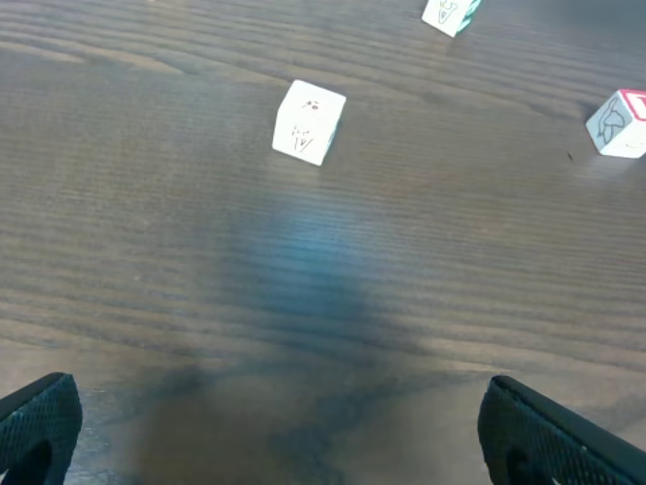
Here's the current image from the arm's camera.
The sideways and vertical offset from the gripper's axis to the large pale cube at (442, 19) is 0.127 metres right and 0.080 metres up.
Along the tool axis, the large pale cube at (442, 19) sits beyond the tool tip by 0.307 metres.
